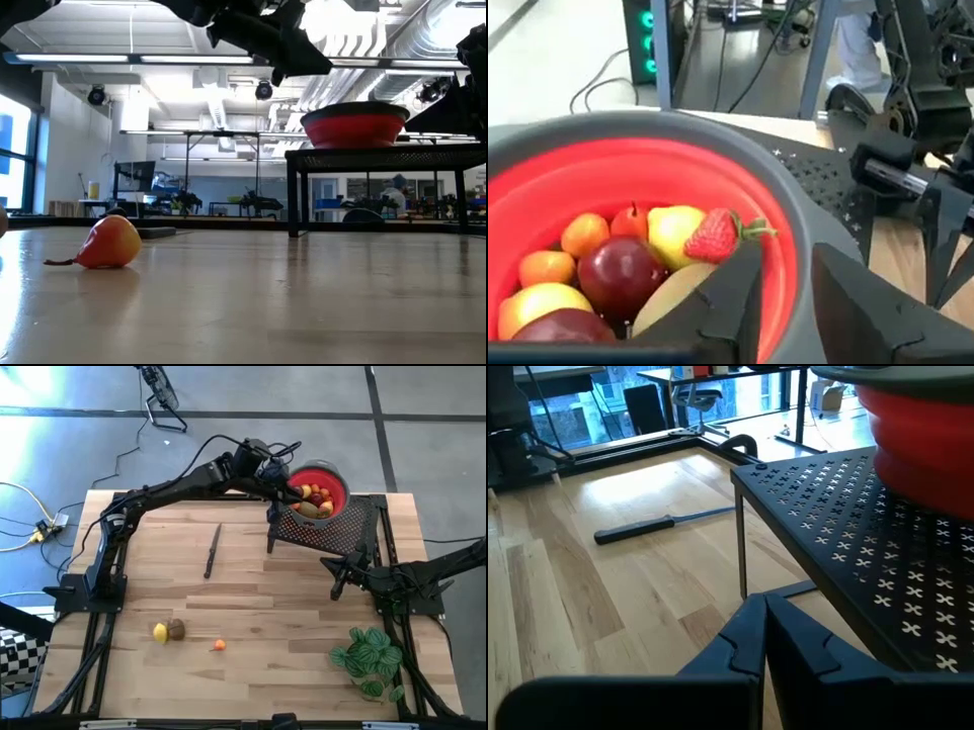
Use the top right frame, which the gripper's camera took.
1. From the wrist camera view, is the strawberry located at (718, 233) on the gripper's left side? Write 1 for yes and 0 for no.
1
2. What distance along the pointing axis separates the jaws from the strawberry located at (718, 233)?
10.6 centimeters
